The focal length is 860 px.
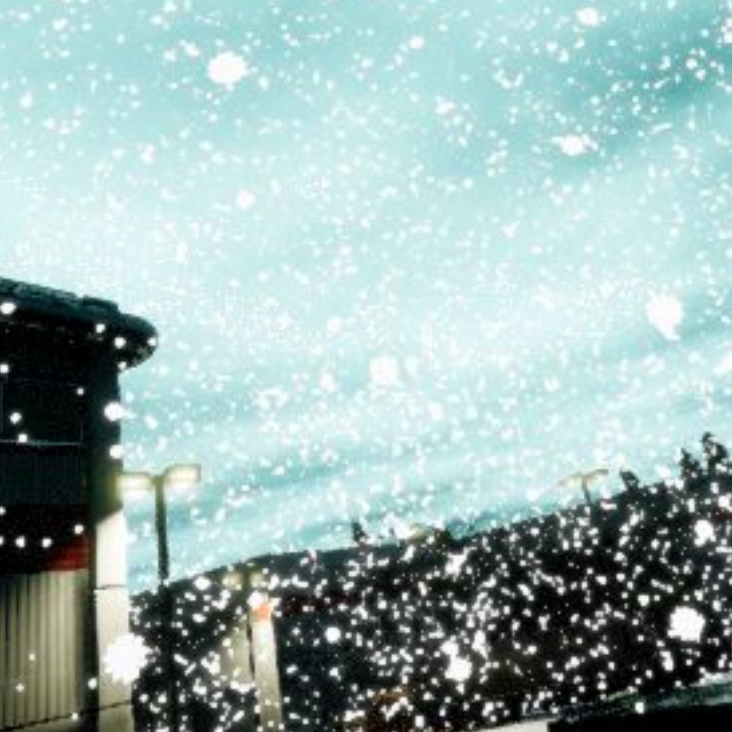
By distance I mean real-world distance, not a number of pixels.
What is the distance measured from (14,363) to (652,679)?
41564 mm

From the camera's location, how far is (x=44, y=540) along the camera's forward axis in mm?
21355

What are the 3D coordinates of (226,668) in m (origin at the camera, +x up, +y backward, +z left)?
(-16.67, -56.40, 7.96)

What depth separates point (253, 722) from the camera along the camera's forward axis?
55.1 metres

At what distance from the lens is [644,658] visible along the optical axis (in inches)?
1896

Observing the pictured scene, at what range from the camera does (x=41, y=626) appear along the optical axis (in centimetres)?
2163

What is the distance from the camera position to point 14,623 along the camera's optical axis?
69.3 feet

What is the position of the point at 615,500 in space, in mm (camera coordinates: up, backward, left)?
(-8783, -65227, -18344)

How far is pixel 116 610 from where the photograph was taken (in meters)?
23.1

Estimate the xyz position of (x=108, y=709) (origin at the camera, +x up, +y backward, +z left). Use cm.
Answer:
(-735, -2225, 578)

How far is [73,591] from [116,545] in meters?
1.46

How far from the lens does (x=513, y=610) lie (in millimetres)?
57906

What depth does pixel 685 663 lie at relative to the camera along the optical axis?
5042 centimetres

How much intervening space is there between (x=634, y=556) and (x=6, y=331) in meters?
44.1

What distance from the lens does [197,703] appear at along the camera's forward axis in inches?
2276
